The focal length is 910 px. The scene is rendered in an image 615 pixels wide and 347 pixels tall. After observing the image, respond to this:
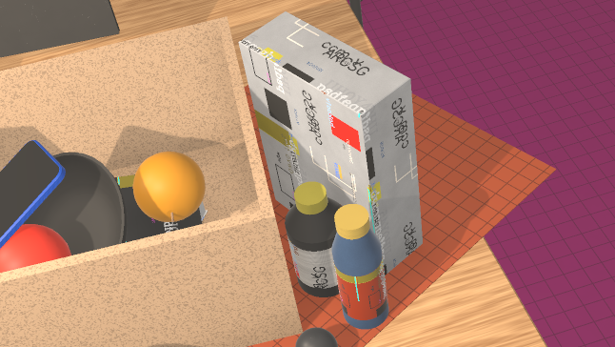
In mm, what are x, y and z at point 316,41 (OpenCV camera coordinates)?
(8, -121, 837)

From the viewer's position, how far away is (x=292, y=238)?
0.86m

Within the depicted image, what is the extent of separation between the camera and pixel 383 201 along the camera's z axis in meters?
0.85

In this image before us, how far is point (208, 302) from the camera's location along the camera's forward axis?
32.41 inches

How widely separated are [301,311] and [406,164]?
182 millimetres

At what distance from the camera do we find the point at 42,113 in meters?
1.00

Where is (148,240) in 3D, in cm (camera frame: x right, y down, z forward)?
(-13.4, 5.6, 76.2)

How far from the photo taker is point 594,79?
2.45 metres

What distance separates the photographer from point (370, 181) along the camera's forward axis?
0.82 m

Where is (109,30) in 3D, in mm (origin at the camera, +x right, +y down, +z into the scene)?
(-230, -166, 1044)

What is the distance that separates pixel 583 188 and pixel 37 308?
1.66m

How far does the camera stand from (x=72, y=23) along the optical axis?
103.1 cm

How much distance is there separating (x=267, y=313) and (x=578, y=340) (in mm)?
1229

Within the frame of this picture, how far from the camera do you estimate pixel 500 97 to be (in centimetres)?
244.8

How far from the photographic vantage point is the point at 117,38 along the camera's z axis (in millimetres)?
1272
